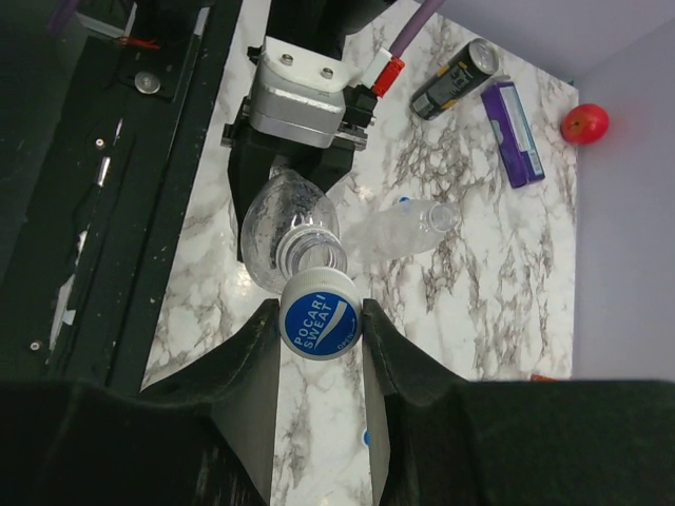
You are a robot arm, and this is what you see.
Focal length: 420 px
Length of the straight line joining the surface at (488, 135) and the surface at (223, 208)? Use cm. ~50.5 cm
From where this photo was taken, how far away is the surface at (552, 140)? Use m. Close to 0.829 m.
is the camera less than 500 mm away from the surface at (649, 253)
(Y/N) N
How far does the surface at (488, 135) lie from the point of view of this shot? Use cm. About 76.0 cm from the camera.
